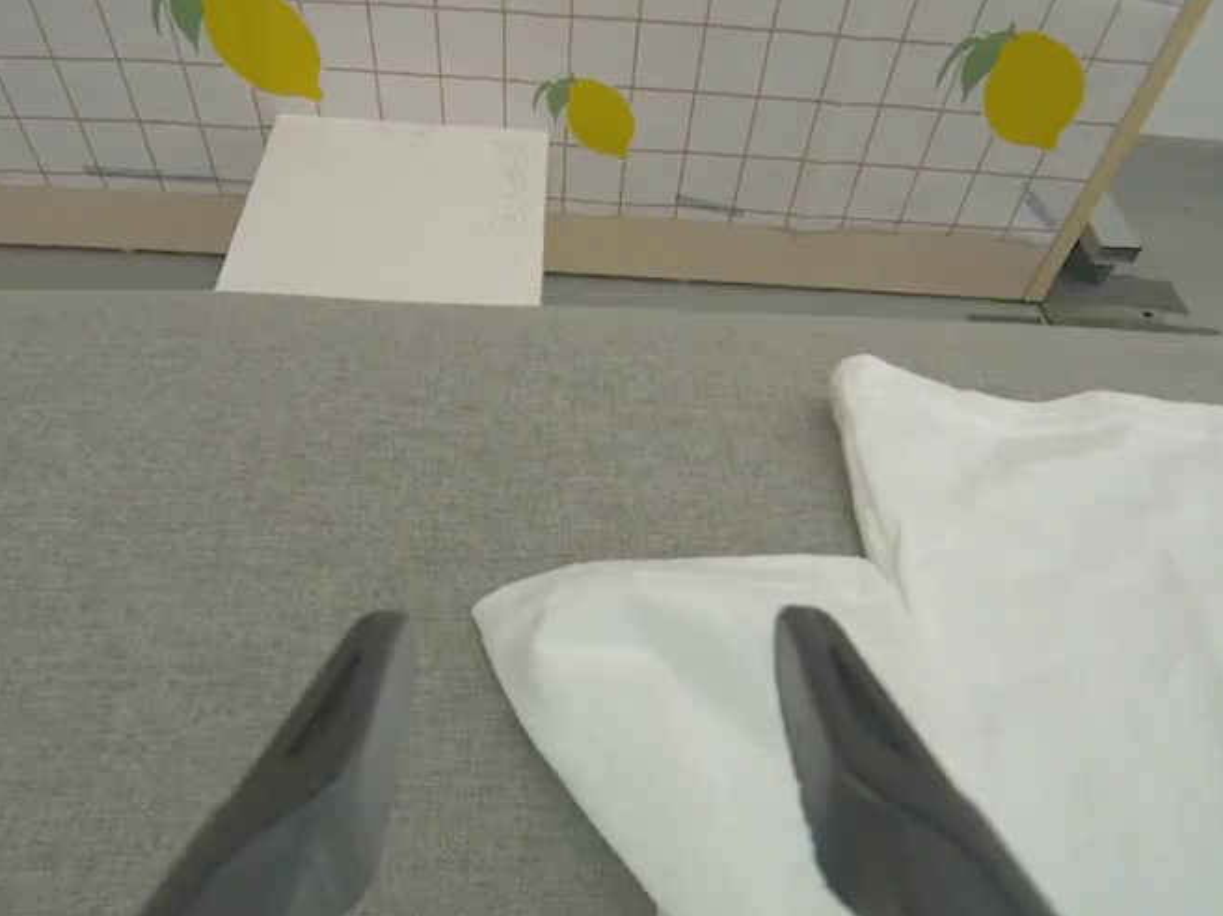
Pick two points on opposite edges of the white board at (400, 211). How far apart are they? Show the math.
Physical size: about 21.9 cm
Endpoints: (246, 202), (541, 221)
Size in the image = sqrt((541 - 246)^2 + (221 - 202)^2) = 296 px
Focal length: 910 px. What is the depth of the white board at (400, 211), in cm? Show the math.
Distance from the camera = focal length * physical size / size in the image = 910 * 21.9 / 296 = 67.3 cm
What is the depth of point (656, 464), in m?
0.263
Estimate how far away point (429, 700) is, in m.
0.215
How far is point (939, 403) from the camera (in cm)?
26.8
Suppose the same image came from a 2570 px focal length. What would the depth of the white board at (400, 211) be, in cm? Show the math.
Distance from the camera = focal length * physical size / size in the image = 2570 * 21.9 / 296 = 190.1 cm
